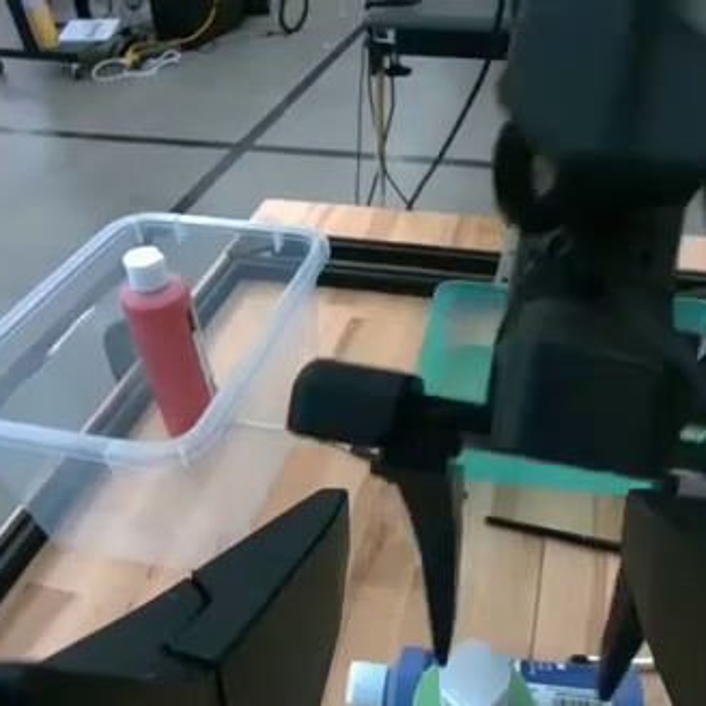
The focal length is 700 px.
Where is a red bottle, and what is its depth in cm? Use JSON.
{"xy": [156, 300], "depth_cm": 48.2}
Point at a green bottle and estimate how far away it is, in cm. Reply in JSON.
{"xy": [472, 700], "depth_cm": 25.5}
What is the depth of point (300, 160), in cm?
300.8
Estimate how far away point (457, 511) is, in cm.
24.2
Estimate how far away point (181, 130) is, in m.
3.30
